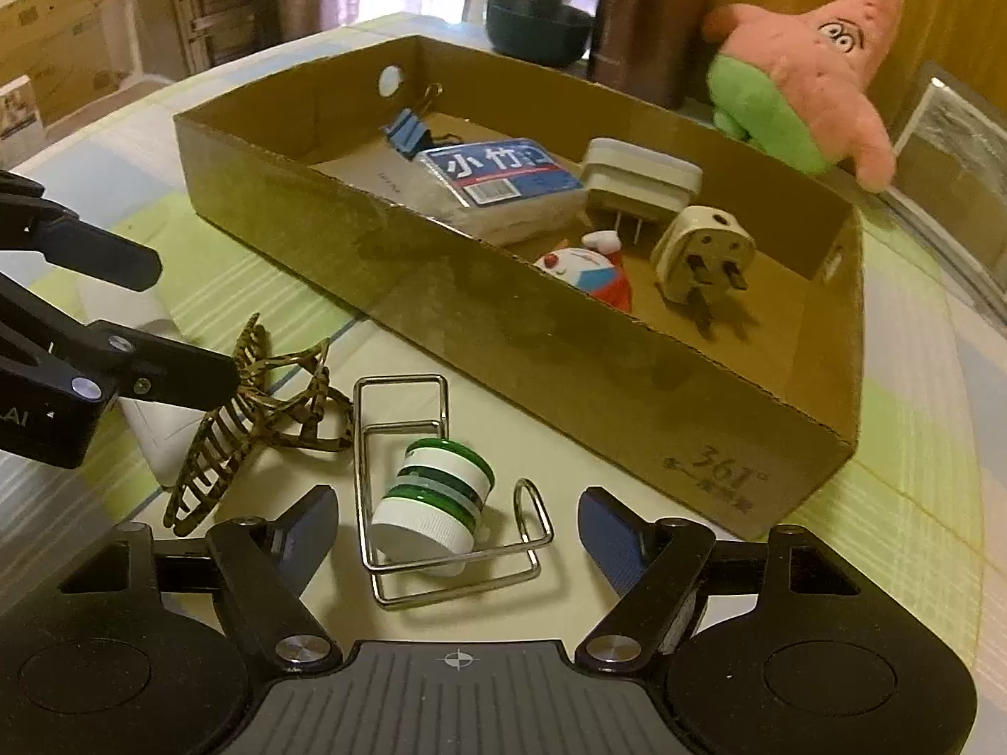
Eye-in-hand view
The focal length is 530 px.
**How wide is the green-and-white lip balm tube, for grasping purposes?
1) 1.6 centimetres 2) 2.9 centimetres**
2) 2.9 centimetres

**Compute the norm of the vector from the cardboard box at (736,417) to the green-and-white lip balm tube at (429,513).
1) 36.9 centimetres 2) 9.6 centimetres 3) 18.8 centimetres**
2) 9.6 centimetres

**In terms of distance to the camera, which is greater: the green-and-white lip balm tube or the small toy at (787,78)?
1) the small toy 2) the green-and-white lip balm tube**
1) the small toy

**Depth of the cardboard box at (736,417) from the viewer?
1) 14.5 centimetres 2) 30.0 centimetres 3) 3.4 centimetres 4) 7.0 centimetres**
1) 14.5 centimetres

